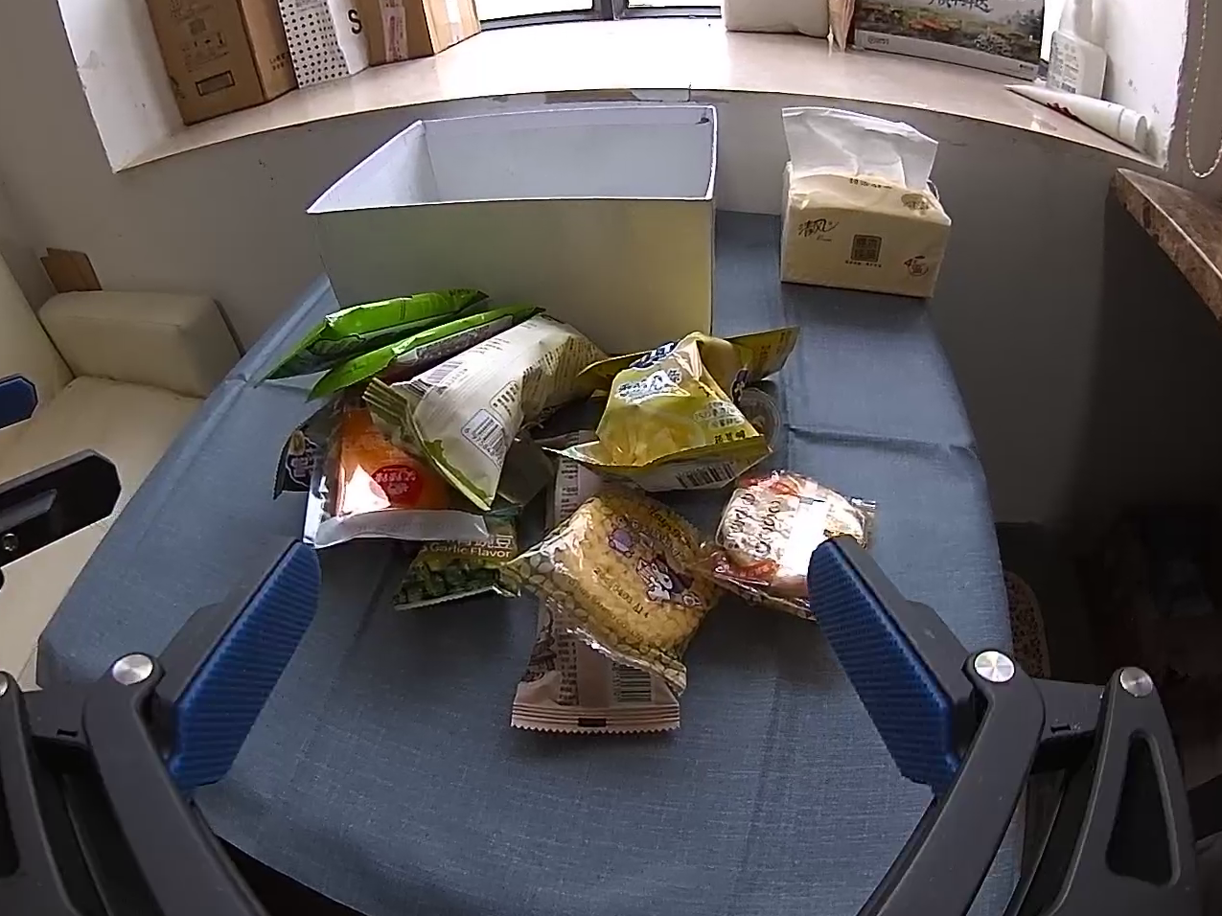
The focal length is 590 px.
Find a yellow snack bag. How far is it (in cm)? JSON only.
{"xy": [672, 426], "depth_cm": 26.2}
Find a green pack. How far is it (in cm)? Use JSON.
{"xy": [368, 327], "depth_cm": 32.2}
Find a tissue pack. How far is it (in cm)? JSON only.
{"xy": [868, 222], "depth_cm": 39.4}
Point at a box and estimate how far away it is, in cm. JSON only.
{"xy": [576, 210], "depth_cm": 34.6}
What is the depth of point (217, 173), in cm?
69.6
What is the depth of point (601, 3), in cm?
91.9
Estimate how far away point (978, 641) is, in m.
0.215
